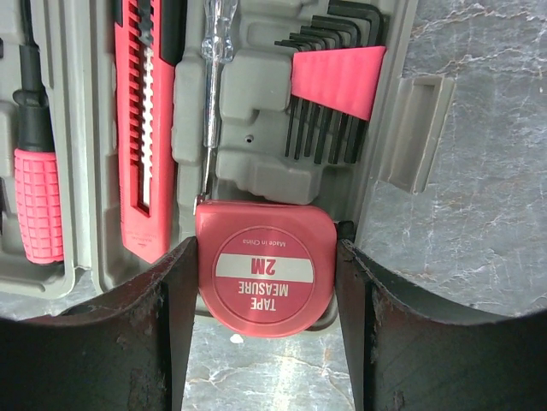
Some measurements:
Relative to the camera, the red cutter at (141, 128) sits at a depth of 6 inches.
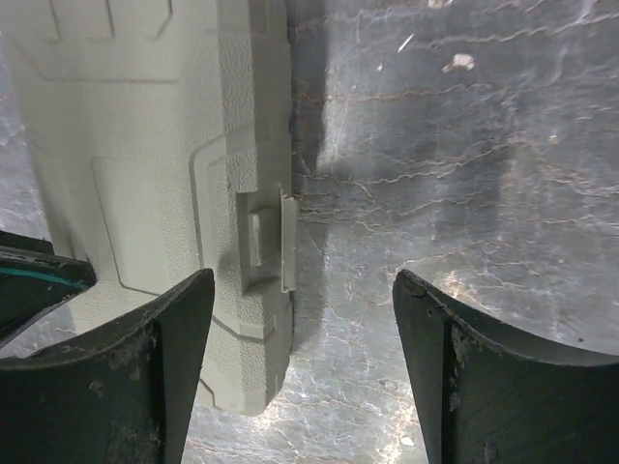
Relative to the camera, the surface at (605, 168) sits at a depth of 6 inches.
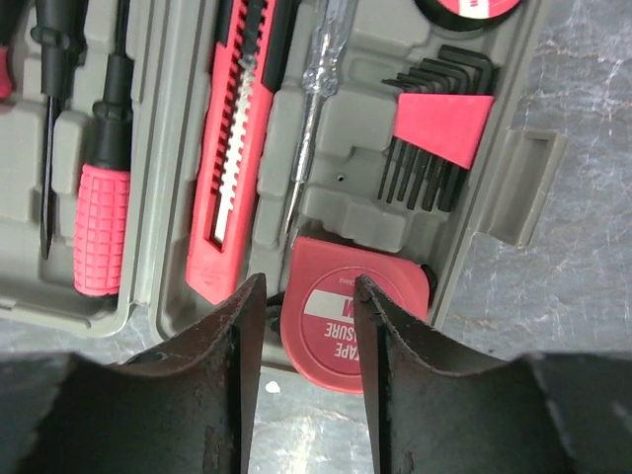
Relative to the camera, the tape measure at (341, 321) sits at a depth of 6 inches.
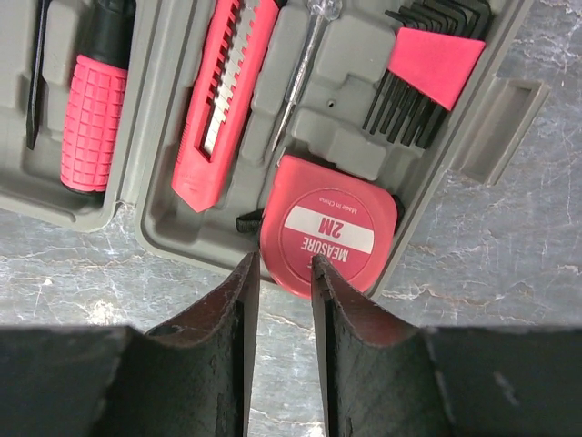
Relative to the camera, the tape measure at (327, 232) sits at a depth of 6 inches.
